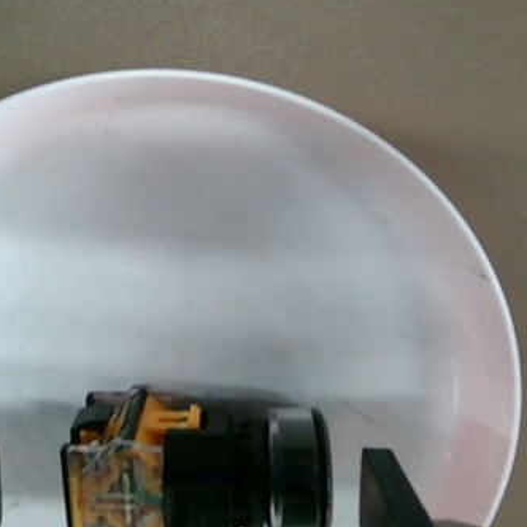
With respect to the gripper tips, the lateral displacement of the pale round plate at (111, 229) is 0.019 meters left.
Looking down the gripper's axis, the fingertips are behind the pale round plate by 0.006 meters.
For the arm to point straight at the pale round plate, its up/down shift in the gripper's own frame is 0.062 meters up.
